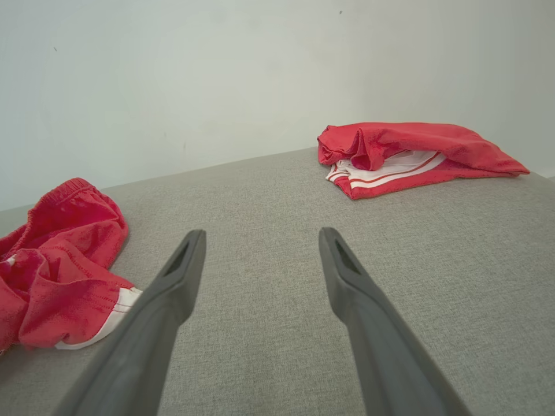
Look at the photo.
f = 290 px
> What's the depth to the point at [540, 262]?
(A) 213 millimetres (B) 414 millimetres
(A) 213 millimetres
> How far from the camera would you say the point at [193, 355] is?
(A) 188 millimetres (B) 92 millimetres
(A) 188 millimetres
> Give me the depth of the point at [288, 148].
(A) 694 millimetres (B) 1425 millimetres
(A) 694 millimetres
